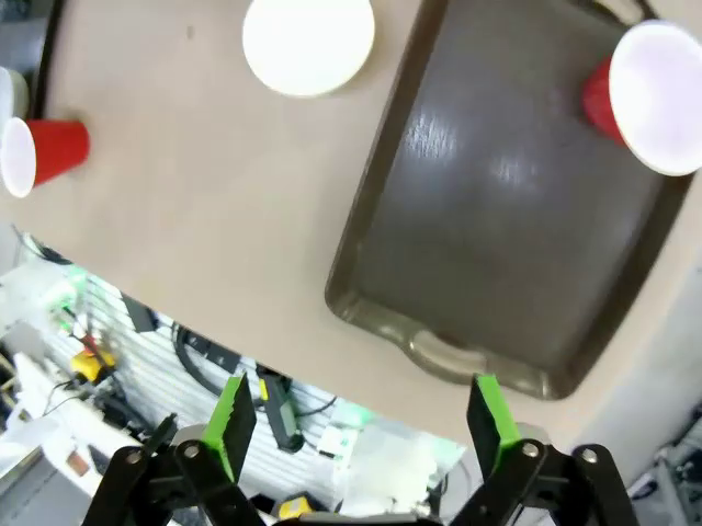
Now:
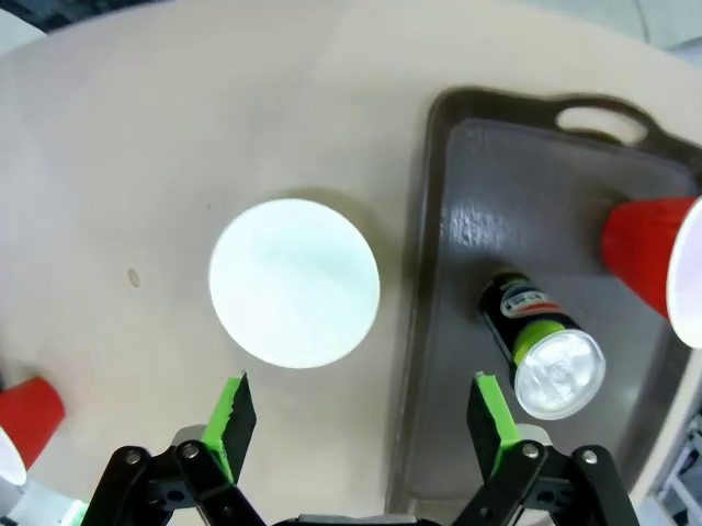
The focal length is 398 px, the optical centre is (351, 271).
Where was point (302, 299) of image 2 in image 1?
[311, 40]
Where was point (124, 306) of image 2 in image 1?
[174, 56]
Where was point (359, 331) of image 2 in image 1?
[347, 73]
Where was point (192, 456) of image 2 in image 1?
on the gripper
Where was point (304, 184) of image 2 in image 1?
out of view
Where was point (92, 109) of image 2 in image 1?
out of view
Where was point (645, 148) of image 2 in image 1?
hidden
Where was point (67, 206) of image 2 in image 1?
out of view
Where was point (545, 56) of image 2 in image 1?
out of view
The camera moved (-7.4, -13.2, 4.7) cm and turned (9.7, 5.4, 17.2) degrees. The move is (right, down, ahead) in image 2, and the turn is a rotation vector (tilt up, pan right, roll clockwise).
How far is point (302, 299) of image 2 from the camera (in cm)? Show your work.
Match in image 1: (311, 40)
Lens distortion: too large to triangulate
Estimated depth ≈ 25.3 cm
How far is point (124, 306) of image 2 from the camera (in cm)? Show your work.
Match in image 1: (174, 56)
Lens distortion: too large to triangulate
Estimated depth ≈ 31.9 cm
